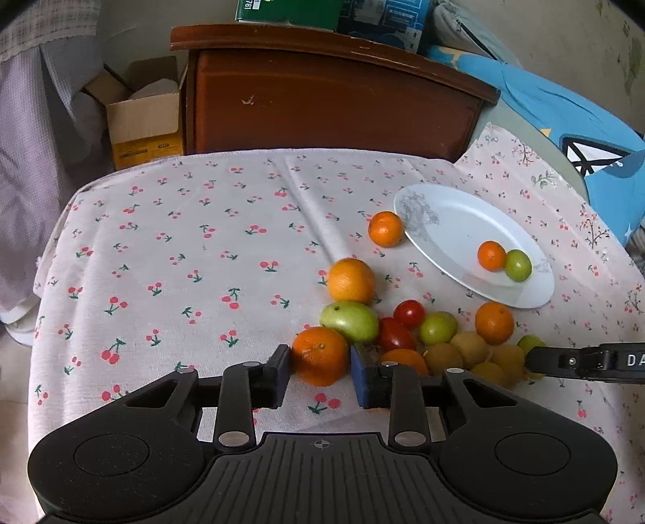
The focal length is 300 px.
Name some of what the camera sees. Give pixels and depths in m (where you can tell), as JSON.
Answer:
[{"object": "blue cushion", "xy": [564, 117]}, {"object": "open cardboard box", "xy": [141, 117], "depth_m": 0.349}, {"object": "dark reddish-brown wooden cabinet", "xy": [322, 100], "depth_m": 0.330}]

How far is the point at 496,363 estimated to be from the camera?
0.170 meters

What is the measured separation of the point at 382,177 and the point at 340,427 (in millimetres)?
308

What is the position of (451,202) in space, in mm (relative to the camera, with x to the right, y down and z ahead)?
(159, -93, 342)

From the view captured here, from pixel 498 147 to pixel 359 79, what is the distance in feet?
0.829

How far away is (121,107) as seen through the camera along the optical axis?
0.325m

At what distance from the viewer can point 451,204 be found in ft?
1.115

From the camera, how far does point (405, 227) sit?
26.0 centimetres

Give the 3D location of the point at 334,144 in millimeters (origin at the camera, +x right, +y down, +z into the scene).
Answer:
(16, -184, 383)

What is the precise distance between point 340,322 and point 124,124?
0.445 m

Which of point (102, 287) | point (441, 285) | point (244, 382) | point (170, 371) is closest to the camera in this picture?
point (244, 382)

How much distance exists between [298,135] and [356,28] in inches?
13.08

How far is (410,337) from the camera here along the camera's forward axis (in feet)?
0.565

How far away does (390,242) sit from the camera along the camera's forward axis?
252 mm

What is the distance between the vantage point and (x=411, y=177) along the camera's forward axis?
38.1 cm

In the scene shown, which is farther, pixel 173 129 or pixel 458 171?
pixel 458 171

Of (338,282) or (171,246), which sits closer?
(338,282)

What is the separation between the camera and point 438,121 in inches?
15.75
